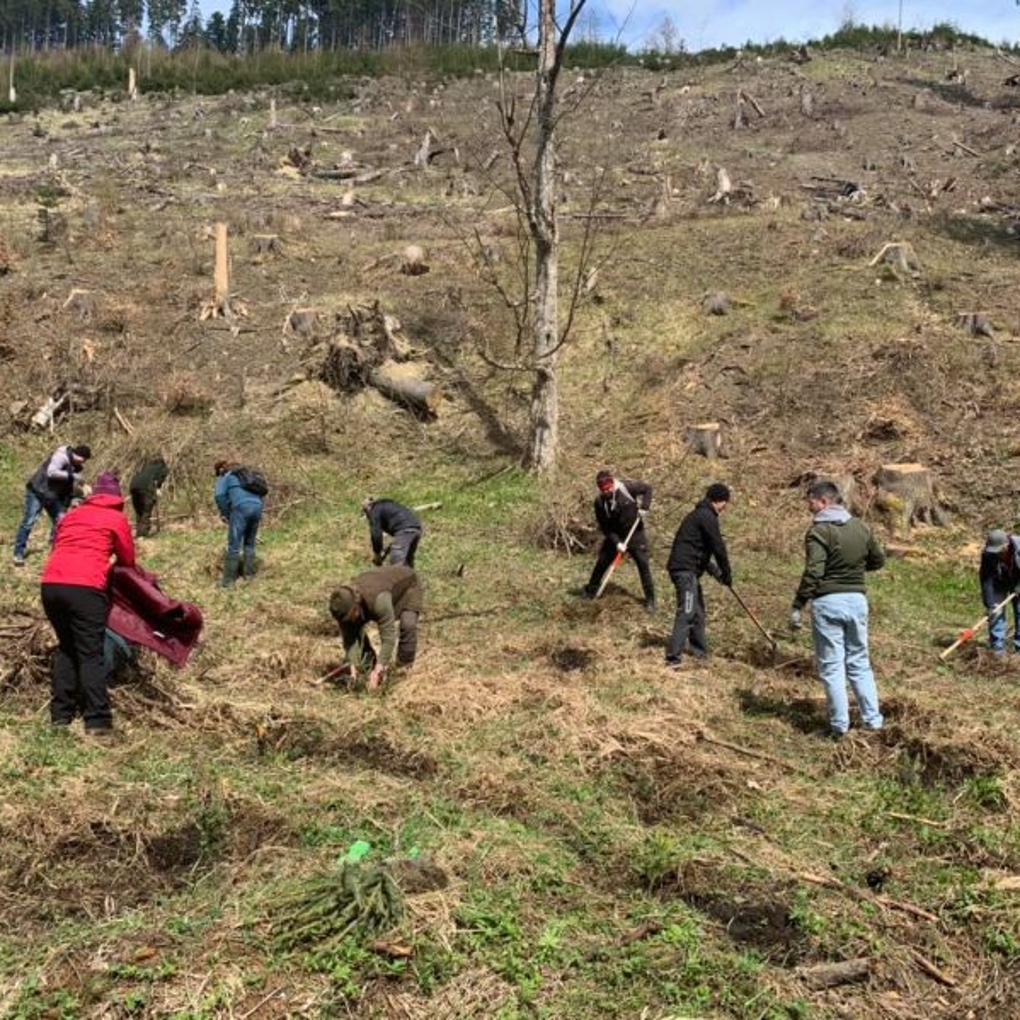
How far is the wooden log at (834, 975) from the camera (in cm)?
347.1
